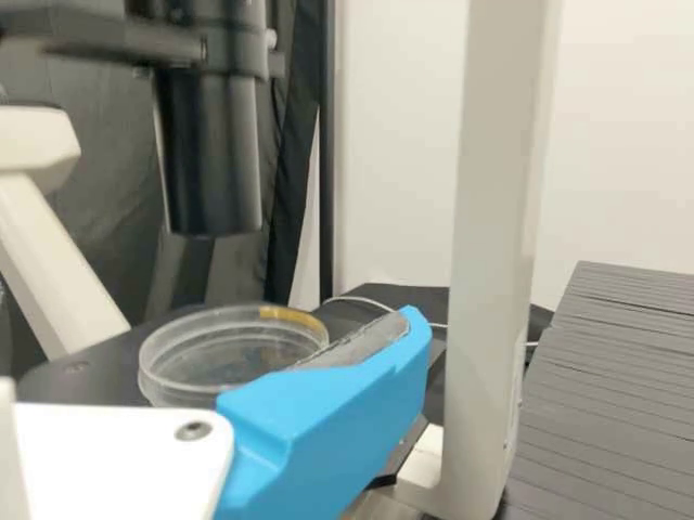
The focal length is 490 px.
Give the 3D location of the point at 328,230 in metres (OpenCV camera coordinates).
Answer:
(-0.047, -0.072, 1.202)

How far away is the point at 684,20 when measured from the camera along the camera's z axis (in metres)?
0.76

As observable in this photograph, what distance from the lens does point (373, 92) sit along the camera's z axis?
3.476ft

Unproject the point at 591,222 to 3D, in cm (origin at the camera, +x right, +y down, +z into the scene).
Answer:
(44.0, -6.6, 88.5)

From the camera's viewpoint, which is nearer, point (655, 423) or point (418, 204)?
point (655, 423)

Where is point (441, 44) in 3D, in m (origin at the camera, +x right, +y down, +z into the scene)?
(0.186, -0.420, 0.962)

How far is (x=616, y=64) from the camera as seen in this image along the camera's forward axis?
32.14 inches

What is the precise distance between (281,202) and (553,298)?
69.1cm

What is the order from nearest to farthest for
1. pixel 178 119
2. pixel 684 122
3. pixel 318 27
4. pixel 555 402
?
pixel 178 119 → pixel 555 402 → pixel 684 122 → pixel 318 27

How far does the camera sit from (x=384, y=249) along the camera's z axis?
113.2 cm

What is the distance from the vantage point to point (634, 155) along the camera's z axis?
2.724 ft

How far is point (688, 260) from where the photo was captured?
0.82 metres

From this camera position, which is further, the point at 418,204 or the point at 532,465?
the point at 418,204

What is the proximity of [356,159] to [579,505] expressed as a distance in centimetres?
96.7

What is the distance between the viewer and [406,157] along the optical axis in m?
1.05

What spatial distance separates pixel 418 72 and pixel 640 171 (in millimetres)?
454

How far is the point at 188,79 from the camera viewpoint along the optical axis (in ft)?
0.71

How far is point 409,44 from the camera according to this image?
99.4 centimetres

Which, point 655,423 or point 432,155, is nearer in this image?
point 655,423

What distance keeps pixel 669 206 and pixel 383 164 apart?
0.54 meters

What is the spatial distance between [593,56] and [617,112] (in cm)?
10.2

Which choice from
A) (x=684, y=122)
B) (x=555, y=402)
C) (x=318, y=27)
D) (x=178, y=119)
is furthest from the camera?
(x=318, y=27)

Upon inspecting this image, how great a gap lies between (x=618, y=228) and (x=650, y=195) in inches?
2.82
